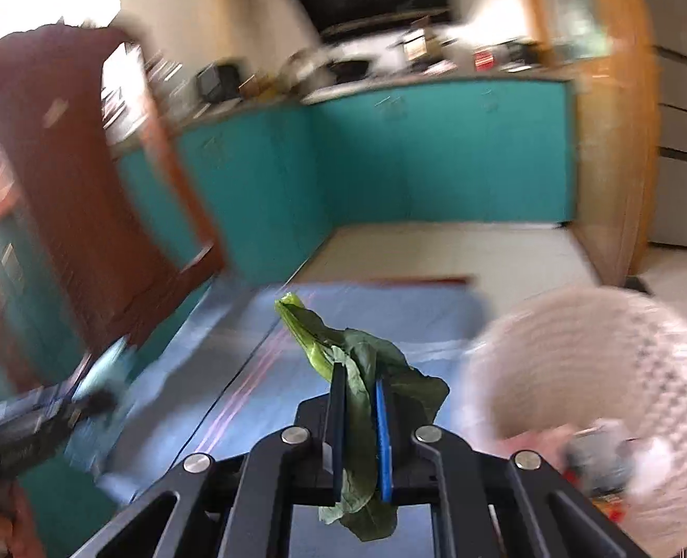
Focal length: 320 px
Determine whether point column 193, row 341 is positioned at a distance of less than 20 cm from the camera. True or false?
False.
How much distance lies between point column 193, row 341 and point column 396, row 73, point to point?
Around 169.9 cm, point to point.
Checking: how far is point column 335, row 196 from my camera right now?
Roughly 167.0 cm from the viewpoint.
